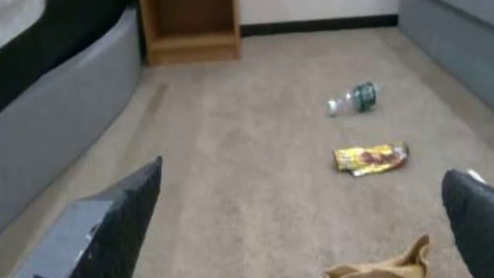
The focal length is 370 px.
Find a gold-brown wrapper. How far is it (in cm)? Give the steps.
Pixel: (362, 161)
Edges: (336, 164), (408, 155)
Apparent size = sqrt((408 - 336)^2 + (164 - 155)^2) = 73 px
True size ≈ 18.2 cm
Distance = focal length * true size / apparent size = 370 * 18.2 / 73 = 92.2 cm
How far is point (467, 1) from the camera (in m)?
1.208
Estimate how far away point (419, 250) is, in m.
0.614
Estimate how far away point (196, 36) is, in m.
1.658
